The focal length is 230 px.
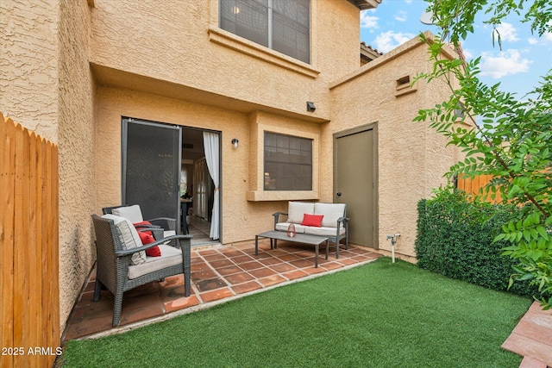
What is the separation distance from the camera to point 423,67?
477cm

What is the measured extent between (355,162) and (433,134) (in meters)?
1.86

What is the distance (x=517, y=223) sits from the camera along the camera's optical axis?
1143 millimetres

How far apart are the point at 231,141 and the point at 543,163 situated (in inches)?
225

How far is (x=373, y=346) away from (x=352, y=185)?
14.6ft

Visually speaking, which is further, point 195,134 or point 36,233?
point 195,134

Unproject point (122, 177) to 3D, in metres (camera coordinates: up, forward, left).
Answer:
(0.15, 4.88, 3.24)

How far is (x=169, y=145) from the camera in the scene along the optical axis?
534cm

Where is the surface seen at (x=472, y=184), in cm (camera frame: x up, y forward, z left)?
(0, 499, -423)

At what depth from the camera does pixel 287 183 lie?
6770 millimetres

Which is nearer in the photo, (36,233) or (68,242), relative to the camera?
(36,233)

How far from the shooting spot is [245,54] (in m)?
5.59

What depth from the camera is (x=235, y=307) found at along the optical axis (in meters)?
3.03

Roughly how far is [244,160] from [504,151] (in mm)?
5491

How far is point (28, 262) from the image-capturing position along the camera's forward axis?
59.7 inches

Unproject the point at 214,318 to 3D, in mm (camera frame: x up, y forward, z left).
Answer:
(-1610, 2773, 738)

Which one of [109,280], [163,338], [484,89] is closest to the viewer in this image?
[484,89]

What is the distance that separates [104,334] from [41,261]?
1282mm

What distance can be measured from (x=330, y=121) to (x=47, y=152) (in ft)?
21.1

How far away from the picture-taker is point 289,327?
2.61 metres

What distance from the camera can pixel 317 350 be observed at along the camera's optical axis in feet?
7.41

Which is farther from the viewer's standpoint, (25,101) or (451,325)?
(451,325)

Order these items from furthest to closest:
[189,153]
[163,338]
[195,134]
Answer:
[189,153], [195,134], [163,338]
